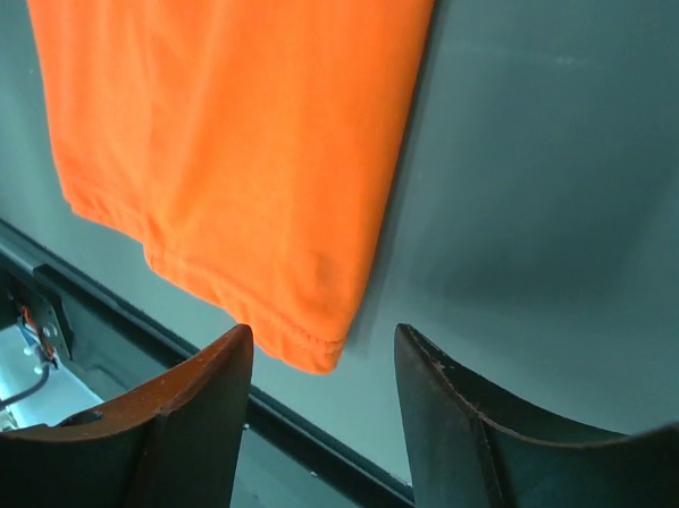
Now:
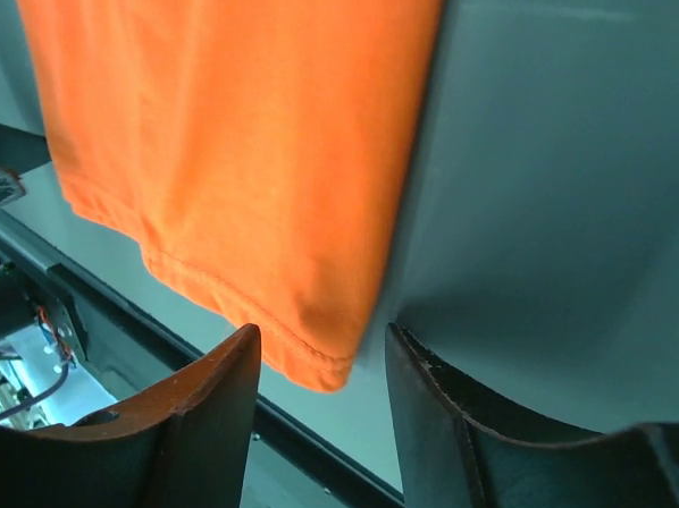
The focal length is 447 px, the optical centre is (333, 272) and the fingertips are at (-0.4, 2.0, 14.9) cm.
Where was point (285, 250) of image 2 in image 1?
[284, 246]
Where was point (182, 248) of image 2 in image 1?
[184, 246]
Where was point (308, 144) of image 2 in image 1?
[310, 155]
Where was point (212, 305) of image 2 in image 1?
[212, 298]
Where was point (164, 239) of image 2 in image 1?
[167, 238]
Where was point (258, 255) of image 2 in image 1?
[258, 251]
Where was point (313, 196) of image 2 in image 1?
[313, 199]
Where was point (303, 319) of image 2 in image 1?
[300, 307]
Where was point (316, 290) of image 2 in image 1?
[313, 282]
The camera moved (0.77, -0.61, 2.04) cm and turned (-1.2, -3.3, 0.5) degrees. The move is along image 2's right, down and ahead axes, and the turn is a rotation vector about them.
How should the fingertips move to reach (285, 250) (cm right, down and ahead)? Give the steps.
Match in image 1: (284, 246)
Lens distortion: small
Corrected for the turn = (284, 246) rotated by (1.2, 3.3, -0.5) degrees = (310, 237)
Disparity in x = 310 - 285 = 25 px
Pixels from centre = 310 - 333 = -23 px
Depth = (focal length * move right - pixels from centre * move ahead) / disparity = (447 * 0.77 - (-23) * 2.04) / 25 = (344.19 - (-46.92)) / 25 = 391.11 / 25 = 15.6 cm
Right of the camera = (x - centre x) * depth / focal length = (285 - 333) * 15.6 / 447 = -1.7 cm
Down from the camera = (y - centre y) * depth / focal length = (250 - 272) * 15.6 / 447 = -0.8 cm
From the fingertips = (right, down, depth) - fingertips = (-1.7, -0.8, 15.6) - (-0.4, 2.0, 14.9) = (-1.3, -2.8, 0.7) cm
Between the fingers? no
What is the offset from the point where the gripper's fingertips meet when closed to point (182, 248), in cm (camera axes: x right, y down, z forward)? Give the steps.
Match in image 1: (184, 246)
Lens distortion: small
Corrected for the turn = (184, 246) rotated by (1.2, 3.3, -0.5) degrees = (212, 238)
Disparity in x = 212 - 182 = 30 px
Pixels from centre = 212 - 333 = -121 px
Depth = (focal length * move right - pixels from centre * move ahead) / disparity = (447 * 0.77 - (-121) * 2.04) / 30 = (344.19 - (-246.84)) / 30 = 591.03 / 30 = 19.7 cm
Right of the camera = (x - centre x) * depth / focal length = (182 - 333) * 19.7 / 447 = -6.7 cm
Down from the camera = (y - centre y) * depth / focal length = (248 - 272) * 19.7 / 447 = -1.1 cm
From the fingertips = (right, down, depth) - fingertips = (-6.7, -1.1, 19.7) - (-0.4, 2.0, 14.9) = (-6.3, -3.1, 4.8) cm
Between the fingers? no
